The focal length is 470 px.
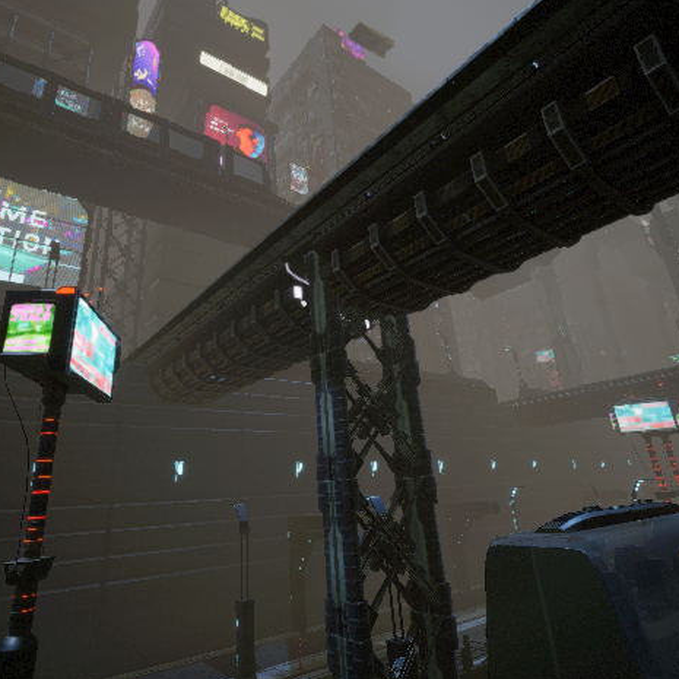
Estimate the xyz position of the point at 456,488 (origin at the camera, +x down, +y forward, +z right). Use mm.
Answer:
(9897, 32726, 7738)

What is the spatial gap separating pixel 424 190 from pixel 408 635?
33.2ft

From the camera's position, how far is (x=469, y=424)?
35928 mm

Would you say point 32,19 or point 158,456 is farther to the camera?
point 32,19

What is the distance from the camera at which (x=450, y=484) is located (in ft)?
109

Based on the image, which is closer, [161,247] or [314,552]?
[314,552]

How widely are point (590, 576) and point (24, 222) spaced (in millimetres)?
34539

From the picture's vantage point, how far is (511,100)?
766 cm

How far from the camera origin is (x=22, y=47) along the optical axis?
110 ft

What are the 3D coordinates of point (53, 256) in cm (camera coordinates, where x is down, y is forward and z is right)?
(-428, 2273, -1464)

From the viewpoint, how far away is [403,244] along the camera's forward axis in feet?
32.4

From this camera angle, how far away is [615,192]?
7.78 m

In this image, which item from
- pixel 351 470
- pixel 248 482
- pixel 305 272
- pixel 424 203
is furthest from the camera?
pixel 248 482

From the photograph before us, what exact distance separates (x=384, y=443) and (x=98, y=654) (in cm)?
1767

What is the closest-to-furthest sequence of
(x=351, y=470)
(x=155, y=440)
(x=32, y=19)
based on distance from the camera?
(x=351, y=470) < (x=155, y=440) < (x=32, y=19)

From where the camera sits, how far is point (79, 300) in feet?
26.1

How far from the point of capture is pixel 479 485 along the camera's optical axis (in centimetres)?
3441

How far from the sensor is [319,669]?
1760cm

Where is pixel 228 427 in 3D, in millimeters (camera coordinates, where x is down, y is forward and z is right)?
(4296, 23294, -5596)

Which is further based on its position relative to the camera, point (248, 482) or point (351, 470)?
point (248, 482)

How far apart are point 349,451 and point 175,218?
24.2 meters

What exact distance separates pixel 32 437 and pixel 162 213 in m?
16.3

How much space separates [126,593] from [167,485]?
422cm
